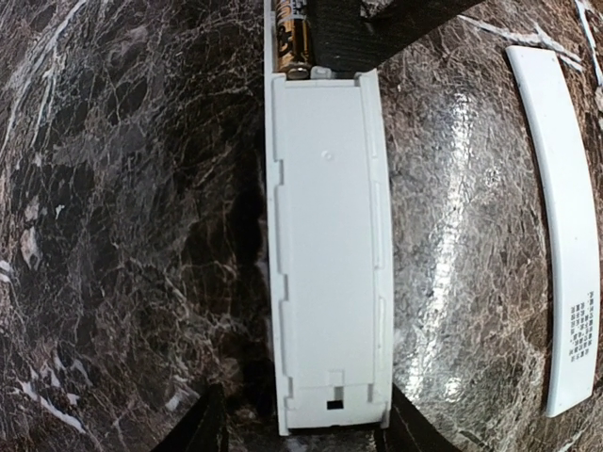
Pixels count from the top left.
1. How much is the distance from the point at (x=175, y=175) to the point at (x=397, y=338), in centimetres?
8.7 centimetres
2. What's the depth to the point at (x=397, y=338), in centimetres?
9.5 centimetres
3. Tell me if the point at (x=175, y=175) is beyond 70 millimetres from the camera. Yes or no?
Yes
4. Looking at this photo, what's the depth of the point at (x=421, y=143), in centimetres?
9.6 centimetres
